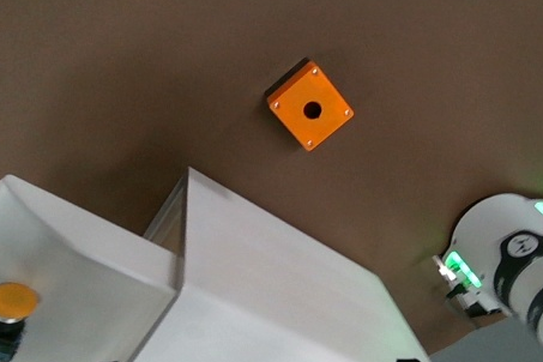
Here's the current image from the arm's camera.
[request] If you need the longer item, which of the orange box seen at (307,102) or the yellow button seen at (12,300) should you not choose?
[reply] the yellow button
[request] Would the gripper need to open wider for the orange box seen at (307,102) than for the yellow button seen at (12,300)?
[reply] yes
